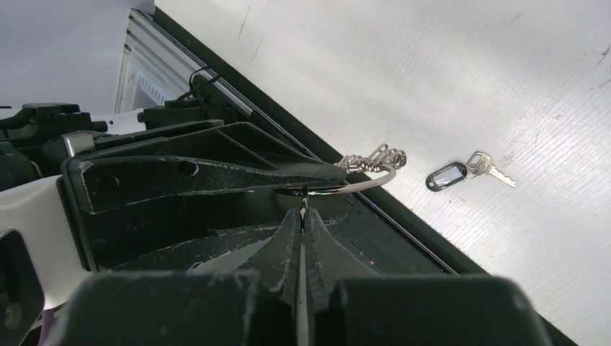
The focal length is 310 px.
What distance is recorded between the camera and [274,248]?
93 millimetres

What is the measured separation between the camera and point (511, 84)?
0.307 metres

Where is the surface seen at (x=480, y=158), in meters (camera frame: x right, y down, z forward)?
(0.191, -0.019, 0.338)

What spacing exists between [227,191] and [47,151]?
116 mm

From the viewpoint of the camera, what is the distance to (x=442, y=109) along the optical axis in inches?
13.63

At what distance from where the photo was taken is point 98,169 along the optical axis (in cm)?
12.7

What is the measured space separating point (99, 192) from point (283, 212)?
8.9 centimetres

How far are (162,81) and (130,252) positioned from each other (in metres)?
0.523

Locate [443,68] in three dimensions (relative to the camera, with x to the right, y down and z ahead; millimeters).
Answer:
(149, -116, 336)

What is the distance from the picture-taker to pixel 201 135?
174 mm

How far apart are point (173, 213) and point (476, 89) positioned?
1.037 ft

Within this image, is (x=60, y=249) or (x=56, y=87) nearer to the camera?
(x=60, y=249)

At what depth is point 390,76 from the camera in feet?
1.203

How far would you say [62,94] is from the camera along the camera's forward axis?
617mm

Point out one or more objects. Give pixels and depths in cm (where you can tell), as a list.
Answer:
- ring (364, 184)
- black key (448, 176): 35.9 cm
- chain (375, 156)
- table (432, 72): 34.2 cm

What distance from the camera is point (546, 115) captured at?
29.9 cm

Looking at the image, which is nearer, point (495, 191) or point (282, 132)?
point (495, 191)

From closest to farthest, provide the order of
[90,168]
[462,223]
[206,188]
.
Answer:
[90,168]
[206,188]
[462,223]
